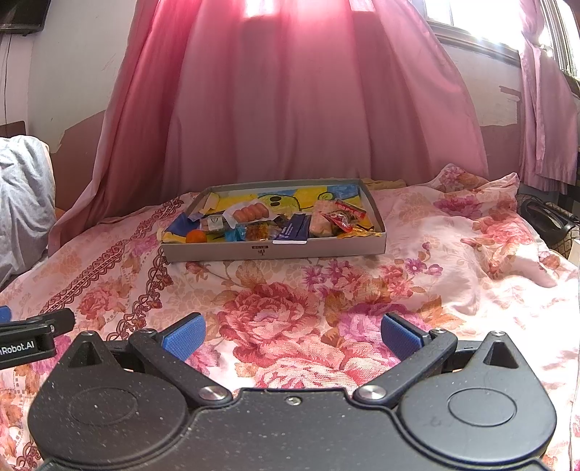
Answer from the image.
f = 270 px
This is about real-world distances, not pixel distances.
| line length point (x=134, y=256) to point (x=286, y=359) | 35 cm |
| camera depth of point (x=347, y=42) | 53 cm |
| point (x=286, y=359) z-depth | 30 cm |
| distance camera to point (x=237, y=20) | 56 cm |
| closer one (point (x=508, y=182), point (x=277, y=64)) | point (x=508, y=182) |
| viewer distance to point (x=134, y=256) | 45 cm |
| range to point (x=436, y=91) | 46 cm |
